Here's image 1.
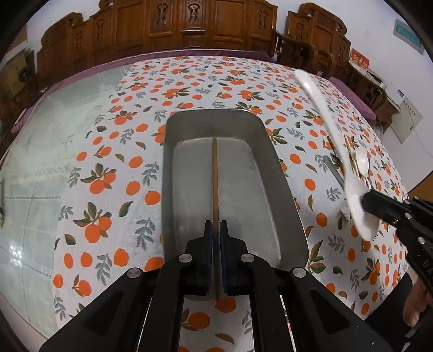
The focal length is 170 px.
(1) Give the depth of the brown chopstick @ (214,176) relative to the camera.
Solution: 21.0 cm
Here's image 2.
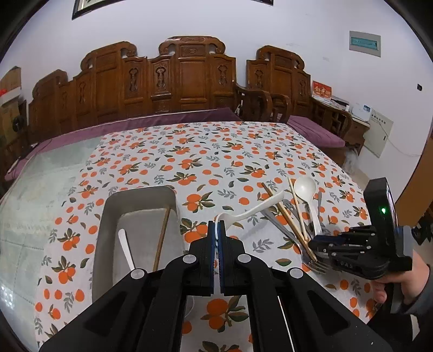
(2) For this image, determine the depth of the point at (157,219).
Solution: 27.6 cm
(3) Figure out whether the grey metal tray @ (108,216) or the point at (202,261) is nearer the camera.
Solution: the point at (202,261)
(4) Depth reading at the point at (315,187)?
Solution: 35.3 cm
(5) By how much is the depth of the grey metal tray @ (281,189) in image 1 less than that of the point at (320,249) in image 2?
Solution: 3.6 cm
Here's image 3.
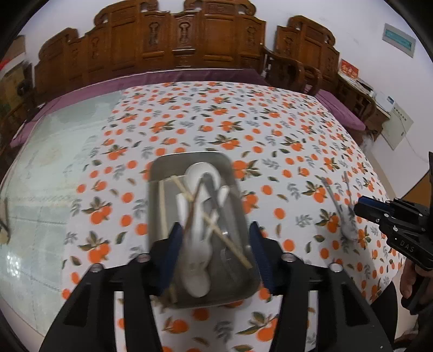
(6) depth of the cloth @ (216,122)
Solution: 39.1 cm
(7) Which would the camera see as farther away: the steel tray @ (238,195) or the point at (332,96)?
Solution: the point at (332,96)
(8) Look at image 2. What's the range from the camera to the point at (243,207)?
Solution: 31.5 cm
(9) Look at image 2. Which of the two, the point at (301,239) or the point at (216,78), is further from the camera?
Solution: the point at (216,78)
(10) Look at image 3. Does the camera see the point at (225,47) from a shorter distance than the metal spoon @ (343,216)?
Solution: no
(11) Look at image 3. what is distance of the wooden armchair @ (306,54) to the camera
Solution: 93.0 cm
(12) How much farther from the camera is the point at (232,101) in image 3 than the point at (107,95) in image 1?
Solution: 15.1 cm
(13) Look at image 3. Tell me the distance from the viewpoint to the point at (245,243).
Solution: 23.1 cm
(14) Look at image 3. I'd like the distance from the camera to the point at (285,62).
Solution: 68.3 cm
